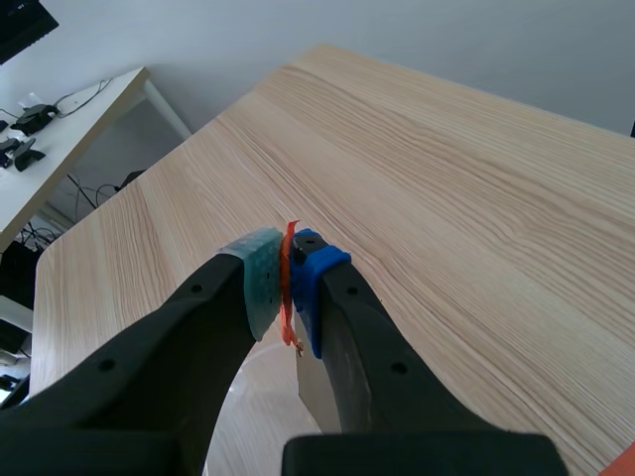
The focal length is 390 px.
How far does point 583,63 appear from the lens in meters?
0.756

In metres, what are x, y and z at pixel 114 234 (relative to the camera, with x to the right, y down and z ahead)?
(-0.302, -0.002, 0.557)

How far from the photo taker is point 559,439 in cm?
22.2

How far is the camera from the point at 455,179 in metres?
0.372

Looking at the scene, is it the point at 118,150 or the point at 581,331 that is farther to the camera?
the point at 118,150

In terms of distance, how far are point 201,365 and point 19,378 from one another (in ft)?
6.801

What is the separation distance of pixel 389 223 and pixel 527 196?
12.1cm

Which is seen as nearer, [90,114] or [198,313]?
[198,313]

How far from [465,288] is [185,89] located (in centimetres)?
100.7

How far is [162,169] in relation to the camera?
0.621 metres

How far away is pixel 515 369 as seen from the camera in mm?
253

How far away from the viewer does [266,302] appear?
117 mm

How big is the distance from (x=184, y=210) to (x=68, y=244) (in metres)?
0.222

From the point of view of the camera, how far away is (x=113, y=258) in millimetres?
519

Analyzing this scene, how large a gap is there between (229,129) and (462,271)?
17.41 inches

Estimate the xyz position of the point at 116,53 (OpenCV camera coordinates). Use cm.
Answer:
(-54.7, -48.3, 101.2)

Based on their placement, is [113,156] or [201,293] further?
[113,156]

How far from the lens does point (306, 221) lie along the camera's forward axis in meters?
0.417

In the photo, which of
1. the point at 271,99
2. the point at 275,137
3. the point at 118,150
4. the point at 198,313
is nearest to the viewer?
the point at 198,313

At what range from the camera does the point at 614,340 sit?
0.241m

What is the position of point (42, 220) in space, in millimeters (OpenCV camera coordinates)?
(-1085, -59, 1478)

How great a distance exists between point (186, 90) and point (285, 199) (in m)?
0.783

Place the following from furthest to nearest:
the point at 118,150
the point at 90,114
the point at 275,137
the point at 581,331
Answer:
the point at 118,150
the point at 90,114
the point at 275,137
the point at 581,331
